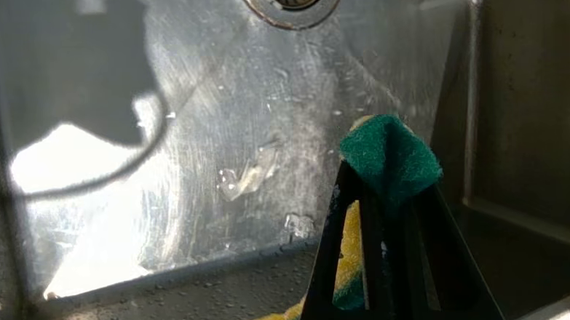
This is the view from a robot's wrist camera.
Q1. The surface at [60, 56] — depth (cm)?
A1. About 36 cm from the camera.

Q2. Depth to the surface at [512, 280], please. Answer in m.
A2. 0.39 m or so.

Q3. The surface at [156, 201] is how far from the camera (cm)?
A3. About 40 cm.

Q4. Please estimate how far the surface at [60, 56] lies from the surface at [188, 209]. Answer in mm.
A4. 149 mm or so.

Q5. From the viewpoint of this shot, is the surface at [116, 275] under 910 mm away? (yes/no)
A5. yes

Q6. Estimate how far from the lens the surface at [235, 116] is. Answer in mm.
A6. Roughly 426 mm.

